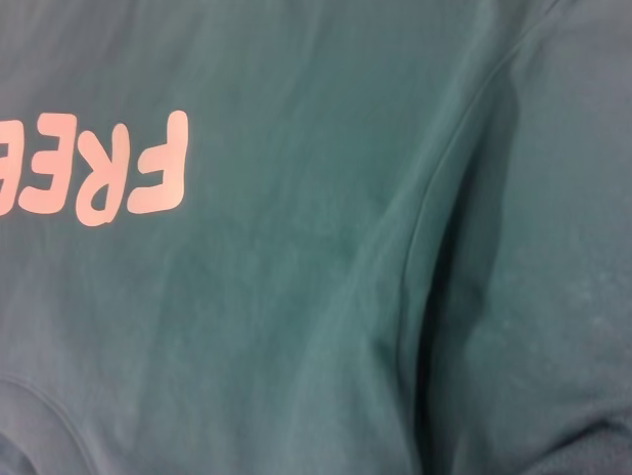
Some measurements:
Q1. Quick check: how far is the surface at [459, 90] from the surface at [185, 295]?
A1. ~141 mm

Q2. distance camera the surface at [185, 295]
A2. ~269 mm

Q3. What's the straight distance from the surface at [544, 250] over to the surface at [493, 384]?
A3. ~47 mm

